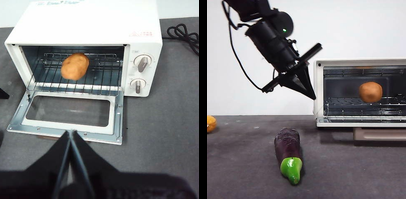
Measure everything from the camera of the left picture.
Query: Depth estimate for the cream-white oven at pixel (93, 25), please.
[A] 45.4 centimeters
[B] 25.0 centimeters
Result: A
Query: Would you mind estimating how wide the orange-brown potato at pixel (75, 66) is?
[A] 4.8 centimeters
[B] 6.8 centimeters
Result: B
